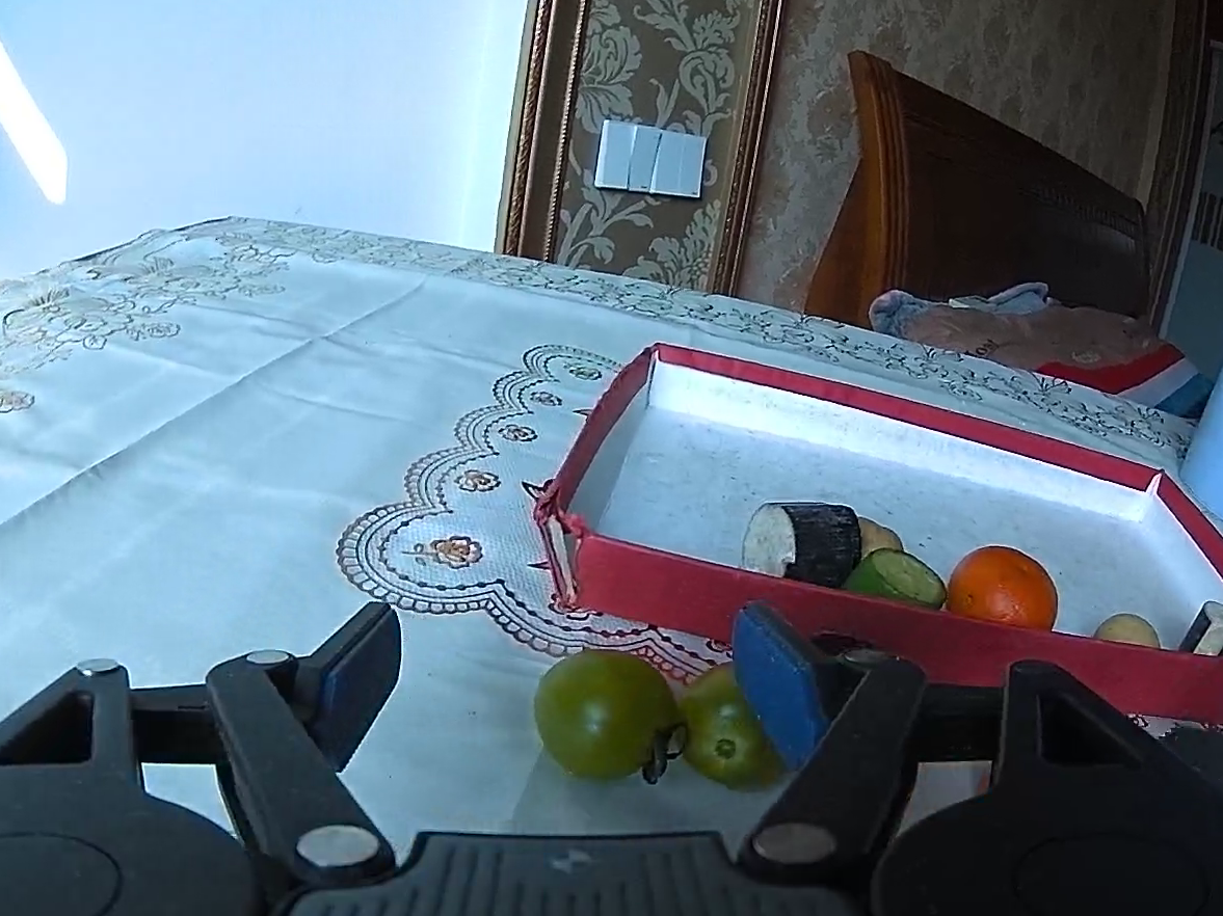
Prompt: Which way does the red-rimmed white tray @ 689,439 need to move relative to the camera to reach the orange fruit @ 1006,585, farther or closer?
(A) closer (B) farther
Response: A

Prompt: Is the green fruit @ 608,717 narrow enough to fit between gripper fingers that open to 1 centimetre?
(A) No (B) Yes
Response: A

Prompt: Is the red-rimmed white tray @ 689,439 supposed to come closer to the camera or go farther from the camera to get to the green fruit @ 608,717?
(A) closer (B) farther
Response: A

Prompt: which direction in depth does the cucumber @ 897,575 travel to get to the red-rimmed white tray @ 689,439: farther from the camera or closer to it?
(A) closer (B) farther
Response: B

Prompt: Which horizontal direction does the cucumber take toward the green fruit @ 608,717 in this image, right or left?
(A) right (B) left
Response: B

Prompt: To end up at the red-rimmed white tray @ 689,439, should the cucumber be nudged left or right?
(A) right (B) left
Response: B

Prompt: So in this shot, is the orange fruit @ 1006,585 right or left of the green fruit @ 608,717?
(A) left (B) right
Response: B

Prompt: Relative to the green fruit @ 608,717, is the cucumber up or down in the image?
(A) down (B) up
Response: B

